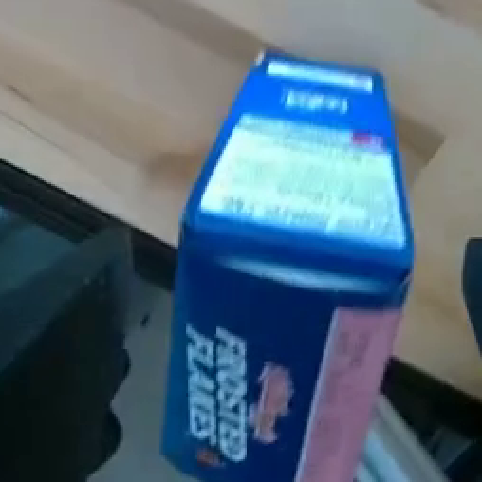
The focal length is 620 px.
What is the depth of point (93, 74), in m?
0.23
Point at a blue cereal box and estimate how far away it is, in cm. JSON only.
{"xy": [300, 236], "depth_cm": 10.8}
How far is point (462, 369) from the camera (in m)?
0.26
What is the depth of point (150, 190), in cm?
24.8
